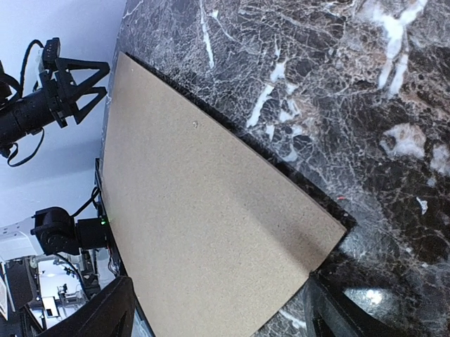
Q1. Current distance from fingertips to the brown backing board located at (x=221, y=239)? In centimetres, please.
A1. roughly 5.2 cm

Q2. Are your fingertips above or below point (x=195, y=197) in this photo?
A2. below

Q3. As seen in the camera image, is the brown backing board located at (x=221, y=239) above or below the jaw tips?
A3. above

